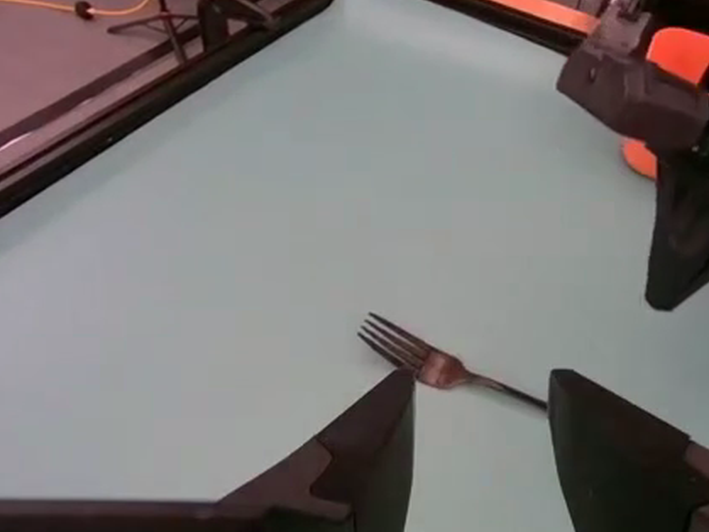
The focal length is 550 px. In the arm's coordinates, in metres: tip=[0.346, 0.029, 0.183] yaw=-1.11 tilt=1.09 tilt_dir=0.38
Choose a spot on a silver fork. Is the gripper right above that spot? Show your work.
Silver fork: pixel (437, 368)
Going straight down, the gripper lands: below the image
Gap right in the image: about 0.022 m
Gap up in the image: about 0.133 m
Image right, in the arm's axes = (cos(yaw), sin(yaw)) = (cos(-1.11), sin(-1.11)) = (0.445, -0.896)
Image up, in the arm's axes = (-sin(yaw), cos(yaw)) = (0.896, 0.445)
Move = gap right * image right + gap up * image up = 0.022 * (0.445, -0.896) + 0.133 * (0.896, 0.445) = (0.129, 0.039) m
Goal = tip + move = (0.346, 0.029) + (0.129, 0.039) = (0.475, 0.068) m
Length of the move = sqrt(0.129^2 + 0.039^2) = 0.135 m
Lined up (within 0.02 m)? 0.135 >= 0.02, so no
